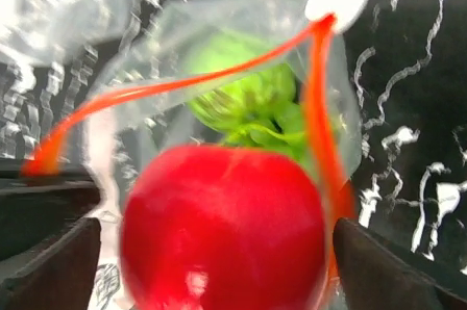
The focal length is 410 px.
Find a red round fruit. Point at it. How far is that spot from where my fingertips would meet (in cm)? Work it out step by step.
Where the fingertips would meet: pixel (216, 229), depth ≈ 14.9 cm
Red round fruit: pixel (222, 249), depth ≈ 12.5 cm
Ahead = object depth − fingertip depth = 12.5 − 14.9 = -2.4 cm
Right of the fingertips ≈ 0.2 cm
Down from the fingertips ≈ 0.3 cm
Straight-line distance = √(ahead² + right² + down²) = √((-2.4)² + 0.2² + 0.3²) = 2.4 cm
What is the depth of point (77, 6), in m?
0.350
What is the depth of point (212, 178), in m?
0.133
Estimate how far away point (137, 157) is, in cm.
38.5
